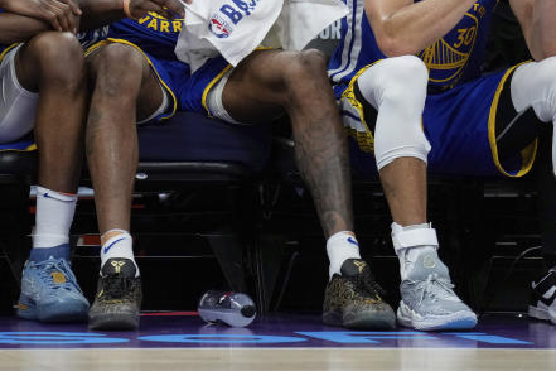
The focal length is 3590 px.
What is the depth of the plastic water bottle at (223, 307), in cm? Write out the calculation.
Edge pixels: (197, 306), (256, 313)
Actual span ≈ 17.7 cm
Span in pixels = √((256 − 197)² + (313 − 306)²) = 59 px
Distance from the camera = focal length × actual span / span in pixels = 3590 × 17.7 / 59 = 1077.0 cm
